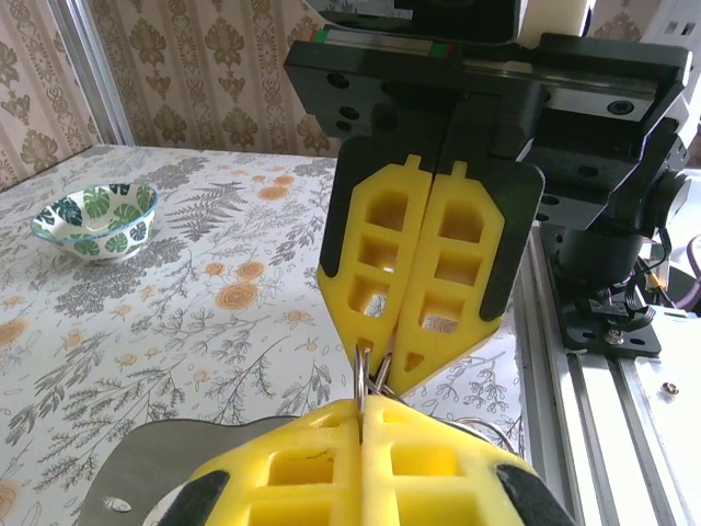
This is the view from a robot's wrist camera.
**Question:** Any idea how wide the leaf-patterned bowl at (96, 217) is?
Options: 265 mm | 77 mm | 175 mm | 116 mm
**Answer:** 116 mm

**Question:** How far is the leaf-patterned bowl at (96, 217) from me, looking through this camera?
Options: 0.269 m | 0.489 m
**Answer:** 0.489 m

